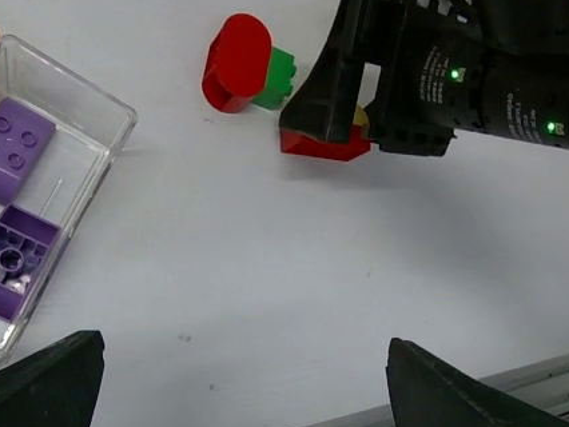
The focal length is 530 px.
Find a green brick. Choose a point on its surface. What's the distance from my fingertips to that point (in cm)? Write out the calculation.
Where the fingertips would meet: at (241, 346), depth ≈ 14.9 cm
Green brick: at (282, 63), depth ≈ 38.2 cm
Forward = object depth − fingertip depth = 38.2 − 14.9 = 23.3 cm
Right of the fingertips ≈ 2.0 cm
Down from the fingertips ≈ -18.1 cm
Distance = √(forward² + right² + down²) = √(23.3² + 2.0² + (-18.1)²) = 29.6 cm
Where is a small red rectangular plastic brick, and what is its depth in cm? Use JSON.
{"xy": [294, 143], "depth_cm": 39.5}
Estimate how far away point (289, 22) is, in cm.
42.5
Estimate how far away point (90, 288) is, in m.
0.345
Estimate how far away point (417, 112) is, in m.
0.315
